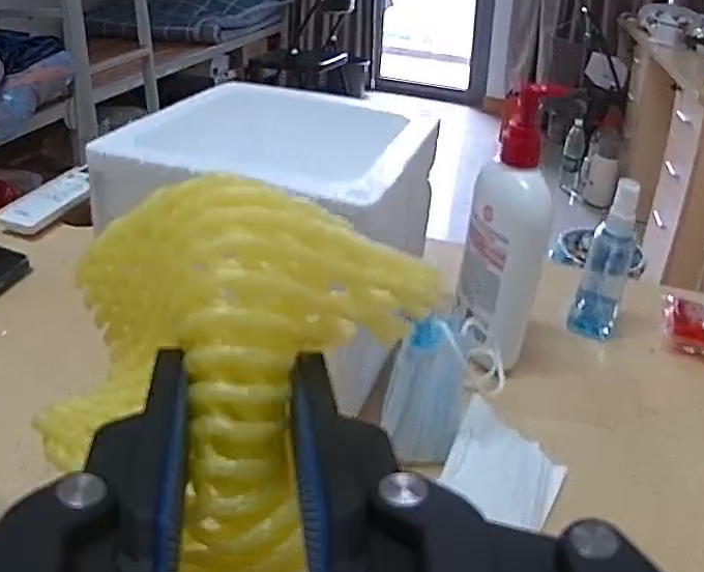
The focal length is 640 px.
the surface at (534, 202) range from camera - 38.8 cm
distance the surface at (335, 255) to the surface at (470, 85) - 385.7 cm
the surface at (534, 202) / the surface at (654, 409) distance - 18.2 cm
